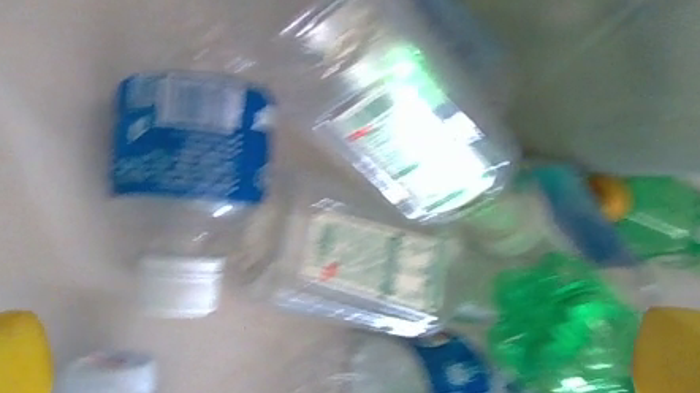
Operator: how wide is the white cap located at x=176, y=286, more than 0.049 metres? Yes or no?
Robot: no
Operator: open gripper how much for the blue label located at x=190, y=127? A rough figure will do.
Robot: 0.06 metres
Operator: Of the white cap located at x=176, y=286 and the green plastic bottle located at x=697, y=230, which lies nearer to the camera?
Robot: the white cap
